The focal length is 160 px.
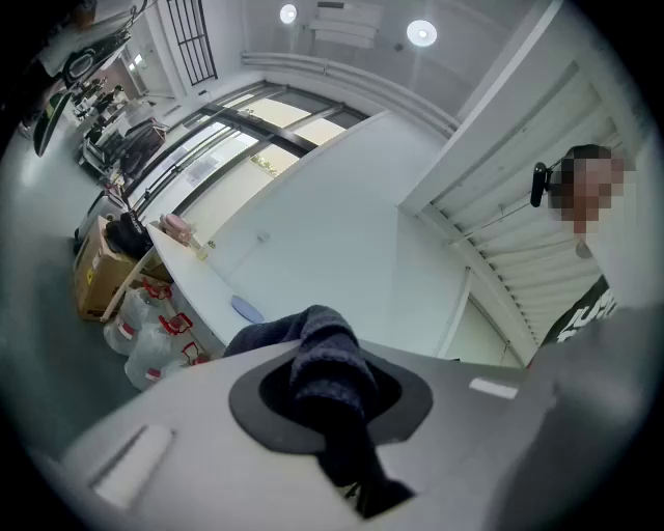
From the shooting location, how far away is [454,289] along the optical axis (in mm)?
1441

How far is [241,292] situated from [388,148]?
248.5 cm

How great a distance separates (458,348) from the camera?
1335 millimetres

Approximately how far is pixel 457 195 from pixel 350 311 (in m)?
1.537

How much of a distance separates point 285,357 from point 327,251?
1.265 meters

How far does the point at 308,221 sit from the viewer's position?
1.380m

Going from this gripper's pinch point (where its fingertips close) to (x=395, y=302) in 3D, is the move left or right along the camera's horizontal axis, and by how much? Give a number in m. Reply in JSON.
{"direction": "right", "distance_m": 0.585}

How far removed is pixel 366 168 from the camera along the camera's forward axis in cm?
164.4

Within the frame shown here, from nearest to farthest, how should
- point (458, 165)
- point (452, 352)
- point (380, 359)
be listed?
point (380, 359) < point (458, 165) < point (452, 352)

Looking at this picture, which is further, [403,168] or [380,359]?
[403,168]

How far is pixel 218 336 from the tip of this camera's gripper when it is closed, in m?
0.538

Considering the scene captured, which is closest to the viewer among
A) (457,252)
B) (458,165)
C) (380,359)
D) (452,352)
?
(380,359)

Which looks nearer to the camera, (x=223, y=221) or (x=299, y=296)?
(x=299, y=296)

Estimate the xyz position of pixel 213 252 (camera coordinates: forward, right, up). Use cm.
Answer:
(118.0, -100.8, 9.0)

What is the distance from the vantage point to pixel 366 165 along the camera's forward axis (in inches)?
65.25

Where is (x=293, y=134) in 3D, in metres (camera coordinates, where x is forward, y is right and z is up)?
(1.965, -0.548, 1.976)

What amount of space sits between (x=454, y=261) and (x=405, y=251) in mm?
723

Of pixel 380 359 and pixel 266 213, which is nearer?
pixel 380 359

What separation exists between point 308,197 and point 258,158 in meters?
1.325

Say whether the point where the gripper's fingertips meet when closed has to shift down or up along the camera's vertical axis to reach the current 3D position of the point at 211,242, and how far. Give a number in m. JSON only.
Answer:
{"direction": "up", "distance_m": 0.217}

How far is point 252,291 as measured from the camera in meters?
1.164

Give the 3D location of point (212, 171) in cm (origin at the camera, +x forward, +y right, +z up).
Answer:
(173.5, -166.8, 130.8)

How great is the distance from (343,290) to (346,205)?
0.818 m

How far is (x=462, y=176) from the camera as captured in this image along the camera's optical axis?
37.83 inches

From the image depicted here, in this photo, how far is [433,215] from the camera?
57.61 inches

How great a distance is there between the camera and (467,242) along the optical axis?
1452 mm

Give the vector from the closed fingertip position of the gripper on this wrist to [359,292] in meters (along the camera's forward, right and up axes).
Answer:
(1.166, 0.247, -0.199)
